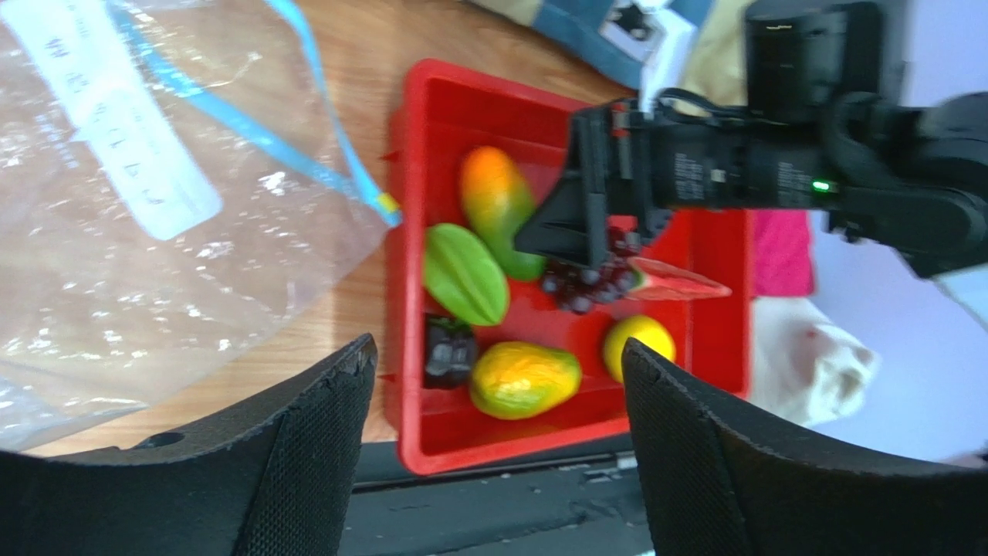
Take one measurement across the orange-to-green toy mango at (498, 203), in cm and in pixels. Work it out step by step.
Real size ≈ 12.1 cm
Edge pixels: (474, 150), (533, 279)
Size in the image = √((533 − 474)² + (279 − 150)²) = 142 px
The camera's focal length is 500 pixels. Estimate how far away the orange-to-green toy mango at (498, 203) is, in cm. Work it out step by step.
Depth = focal length × real size / size in the image = 500 × 12.1 / 142 = 42.6 cm
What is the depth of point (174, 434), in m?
0.079
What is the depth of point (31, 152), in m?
0.291
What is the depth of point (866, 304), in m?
0.754
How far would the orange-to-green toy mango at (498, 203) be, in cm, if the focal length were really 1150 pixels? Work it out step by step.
Depth = focal length × real size / size in the image = 1150 × 12.1 / 142 = 98.0 cm
